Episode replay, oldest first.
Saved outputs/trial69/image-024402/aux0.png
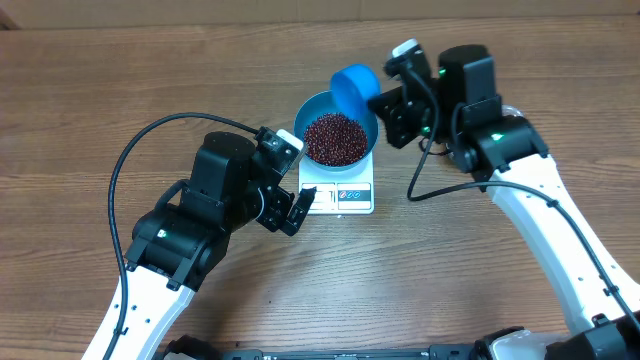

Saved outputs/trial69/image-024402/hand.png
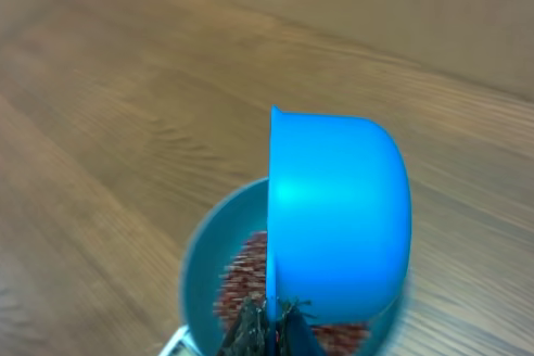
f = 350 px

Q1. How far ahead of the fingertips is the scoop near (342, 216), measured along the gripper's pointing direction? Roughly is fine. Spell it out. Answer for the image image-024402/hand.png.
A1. Two centimetres

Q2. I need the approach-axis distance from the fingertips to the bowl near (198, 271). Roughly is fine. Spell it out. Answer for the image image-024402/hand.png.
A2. Sixteen centimetres

